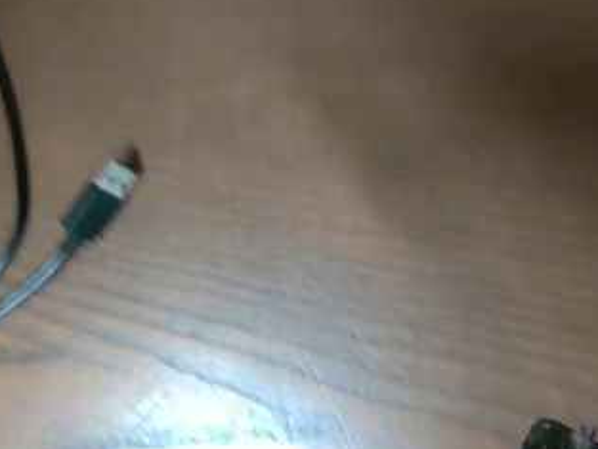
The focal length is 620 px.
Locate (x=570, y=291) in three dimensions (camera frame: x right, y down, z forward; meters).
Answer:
(0.084, 0.022, 0.213)

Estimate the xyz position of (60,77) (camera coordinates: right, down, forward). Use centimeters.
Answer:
(-9.7, -6.0, 24.4)

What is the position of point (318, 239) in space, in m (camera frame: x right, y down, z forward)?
(0.006, 0.006, 0.226)

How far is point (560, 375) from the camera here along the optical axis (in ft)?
0.698

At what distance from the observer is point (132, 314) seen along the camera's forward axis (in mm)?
237

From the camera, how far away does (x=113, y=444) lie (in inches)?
9.30

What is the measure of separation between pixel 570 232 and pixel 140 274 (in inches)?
5.86

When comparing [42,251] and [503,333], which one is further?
[42,251]

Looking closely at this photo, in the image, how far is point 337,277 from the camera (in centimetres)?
22.5

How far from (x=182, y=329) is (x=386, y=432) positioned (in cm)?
8.3

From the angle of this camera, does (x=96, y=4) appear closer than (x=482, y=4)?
No

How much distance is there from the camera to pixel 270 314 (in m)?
0.228

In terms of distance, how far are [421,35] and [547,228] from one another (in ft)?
0.248

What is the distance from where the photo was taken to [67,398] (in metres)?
0.240

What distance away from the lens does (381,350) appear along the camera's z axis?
8.72 inches

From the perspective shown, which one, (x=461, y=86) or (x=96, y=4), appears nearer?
(x=461, y=86)

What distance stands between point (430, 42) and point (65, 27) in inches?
5.51

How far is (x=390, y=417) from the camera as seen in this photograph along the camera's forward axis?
220 millimetres

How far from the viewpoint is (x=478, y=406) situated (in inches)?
8.51

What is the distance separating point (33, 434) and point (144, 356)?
0.208ft

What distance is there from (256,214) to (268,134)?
29mm
